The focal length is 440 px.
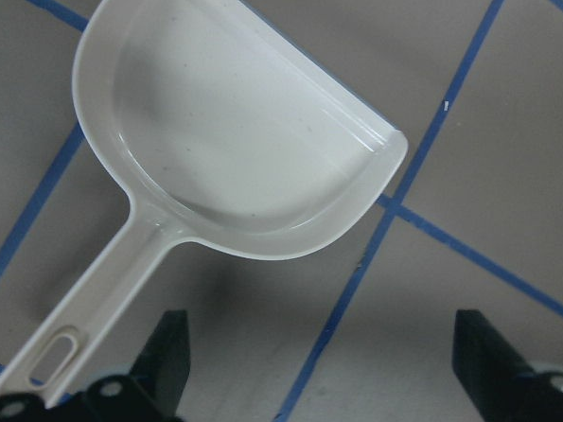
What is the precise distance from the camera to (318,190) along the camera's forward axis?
13.61 inches

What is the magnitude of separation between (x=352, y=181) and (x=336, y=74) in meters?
0.085

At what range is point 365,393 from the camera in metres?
0.362

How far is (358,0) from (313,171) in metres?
0.144

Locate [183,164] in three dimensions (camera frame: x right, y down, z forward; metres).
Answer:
(-0.071, -0.034, 0.322)

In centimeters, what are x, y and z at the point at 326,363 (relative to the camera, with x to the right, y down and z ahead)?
(3.6, 12.2, 35.4)

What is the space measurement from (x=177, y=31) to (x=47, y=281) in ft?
0.648

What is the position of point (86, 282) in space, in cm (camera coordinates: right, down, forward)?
(-12.3, 4.5, 28.2)

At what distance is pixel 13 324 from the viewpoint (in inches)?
11.91

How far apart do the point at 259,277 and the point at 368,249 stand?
0.092m

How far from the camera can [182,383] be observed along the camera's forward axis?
0.137m

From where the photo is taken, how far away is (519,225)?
0.392m

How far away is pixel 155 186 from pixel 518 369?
0.866ft

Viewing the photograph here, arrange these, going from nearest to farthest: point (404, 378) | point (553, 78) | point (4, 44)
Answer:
point (4, 44), point (404, 378), point (553, 78)

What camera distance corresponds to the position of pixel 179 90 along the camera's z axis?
1.050 ft

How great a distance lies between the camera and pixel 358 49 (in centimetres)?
35.4

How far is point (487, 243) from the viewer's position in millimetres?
385

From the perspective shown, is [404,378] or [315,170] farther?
[404,378]

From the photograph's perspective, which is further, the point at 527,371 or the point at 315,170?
the point at 315,170

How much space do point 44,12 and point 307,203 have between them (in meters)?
0.227

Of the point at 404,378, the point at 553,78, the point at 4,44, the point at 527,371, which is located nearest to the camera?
the point at 527,371

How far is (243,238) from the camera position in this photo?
32.5 cm

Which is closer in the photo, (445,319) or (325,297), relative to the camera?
(325,297)
